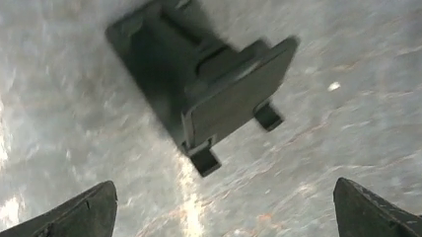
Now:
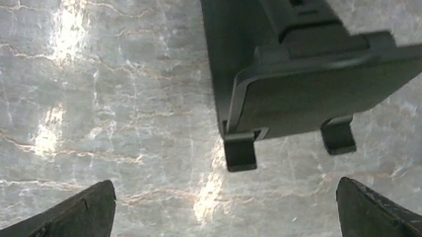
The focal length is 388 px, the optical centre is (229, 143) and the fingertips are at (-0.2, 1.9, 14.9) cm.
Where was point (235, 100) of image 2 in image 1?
[186, 127]
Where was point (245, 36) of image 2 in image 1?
[168, 75]
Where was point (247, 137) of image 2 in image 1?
[205, 146]
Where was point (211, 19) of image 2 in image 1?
[138, 74]
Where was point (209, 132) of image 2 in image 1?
[174, 156]
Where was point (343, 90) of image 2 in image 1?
[253, 87]
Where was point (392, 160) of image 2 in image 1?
[318, 113]
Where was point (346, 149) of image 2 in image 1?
[278, 123]
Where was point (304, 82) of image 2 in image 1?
[228, 97]
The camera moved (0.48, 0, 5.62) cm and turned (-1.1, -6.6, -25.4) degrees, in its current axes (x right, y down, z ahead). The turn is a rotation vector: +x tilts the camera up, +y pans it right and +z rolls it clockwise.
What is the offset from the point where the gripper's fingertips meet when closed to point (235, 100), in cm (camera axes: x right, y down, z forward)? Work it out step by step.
Same point in image 1: (186, 127)
Lens distortion: small
Corrected for the turn = (186, 127) rotated by (1.1, 6.6, 25.4) degrees = (242, 113)
Parallax in y = 113 - 100 = 13 px
Pixels from centre = 113 - 143 = -30 px
Depth = (focal length × move down - pixels from centre × move ahead) / parallax = (388 × 0 - (-30) × 5.62) / 13 = (0 - (-168.6)) / 13 = 168.6 / 13 = 13.0 cm
Right of the camera = (x - centre x) × depth / focal length = (235 - 229) × 13.0 / 388 = 0.2 cm
Down from the camera = (y - centre y) × depth / focal length = (100 - 143) × 13.0 / 388 = -1.4 cm
From the fingertips = (right, down, depth) - fingertips = (0.2, -1.4, 13.0) - (-0.2, 1.9, 14.9) = (0.4, -3.3, -1.9) cm
Between the fingers? no
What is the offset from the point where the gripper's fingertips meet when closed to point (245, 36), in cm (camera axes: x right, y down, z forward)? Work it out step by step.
Same point in image 1: (168, 75)
Lens distortion: small
Corrected for the turn = (168, 75) rotated by (1.1, 6.6, 25.4) degrees = (248, 58)
Parallax in y = 58 - 36 = 22 px
Pixels from centre = 58 - 143 = -85 px
Depth = (focal length × move down - pixels from centre × move ahead) / parallax = (388 × 0 - (-85) × 5.62) / 22 = (0 - (-477.7)) / 22 = 477.7 / 22 = 21.7 cm
Right of the camera = (x - centre x) × depth / focal length = (245 - 229) × 21.7 / 388 = 0.9 cm
Down from the camera = (y - centre y) × depth / focal length = (36 - 143) × 21.7 / 388 = -6.0 cm
From the fingertips = (right, down, depth) - fingertips = (0.9, -6.0, 21.7) - (-0.2, 1.9, 14.9) = (1.1, -7.9, 6.8) cm
Between the fingers? no
